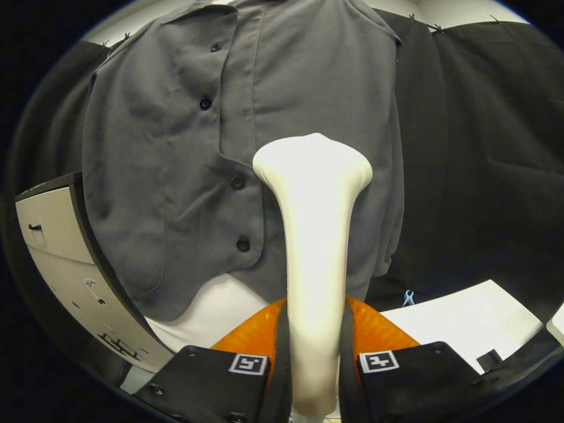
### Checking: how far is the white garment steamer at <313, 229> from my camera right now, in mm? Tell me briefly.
In this image, the depth of the white garment steamer at <313, 229> is roughly 134 mm.

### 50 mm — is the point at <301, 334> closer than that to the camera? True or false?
false

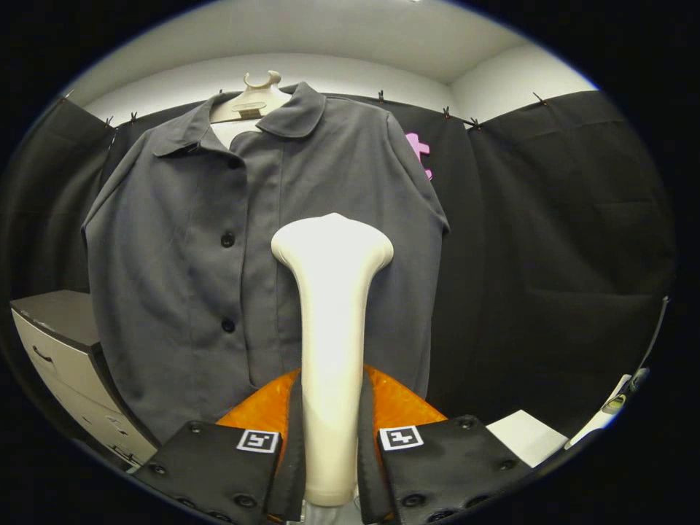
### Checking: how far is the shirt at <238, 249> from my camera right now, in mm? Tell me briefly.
In this image, the depth of the shirt at <238, 249> is roughly 221 mm.

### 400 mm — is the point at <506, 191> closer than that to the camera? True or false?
false

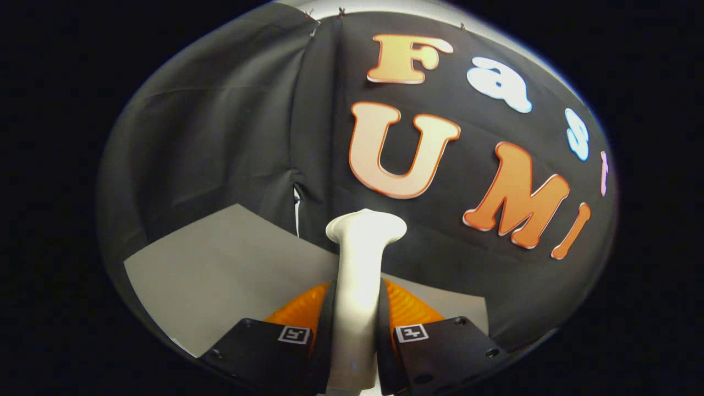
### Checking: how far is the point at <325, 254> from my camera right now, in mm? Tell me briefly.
In this image, the depth of the point at <325, 254> is roughly 264 mm.

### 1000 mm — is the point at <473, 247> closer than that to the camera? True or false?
true

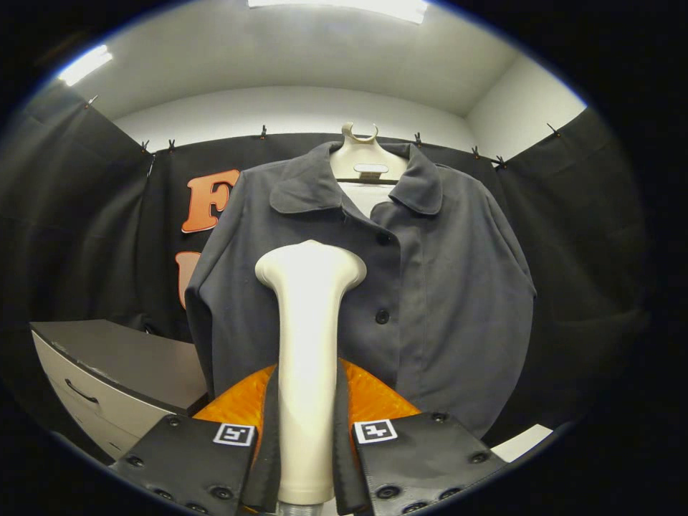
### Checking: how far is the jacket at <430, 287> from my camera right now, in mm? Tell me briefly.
In this image, the depth of the jacket at <430, 287> is roughly 266 mm.

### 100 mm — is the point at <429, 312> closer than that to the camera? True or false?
false

